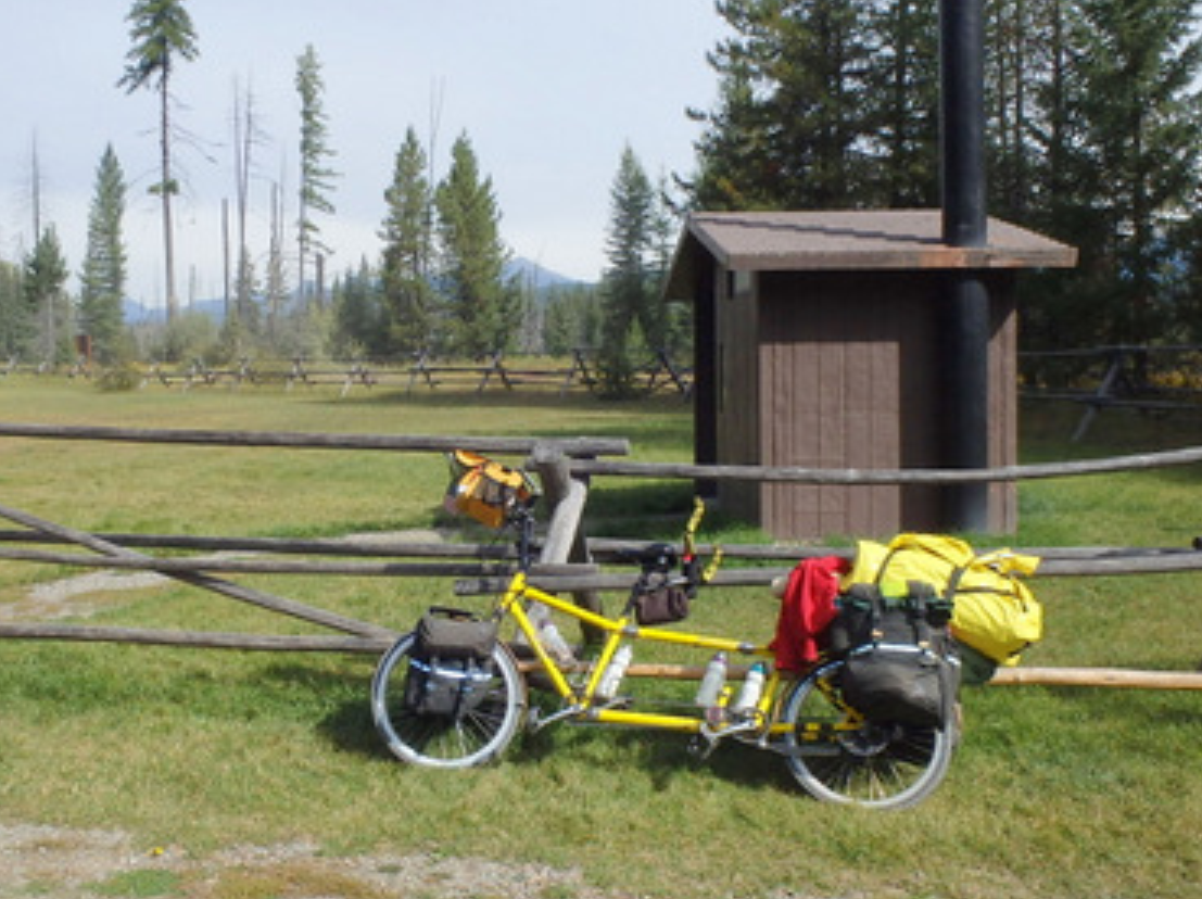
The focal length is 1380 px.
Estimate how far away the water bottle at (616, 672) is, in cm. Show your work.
Endpoints: (629, 644), (602, 700)
Actual size ~ 24.3 cm
Size in the image = sqrt((629 - 602)**2 + (700 - 644)**2) = 62 px
Distance from the camera = focal length * actual size / size in the image = 1380 * 24.3 / 62 = 540.9 cm
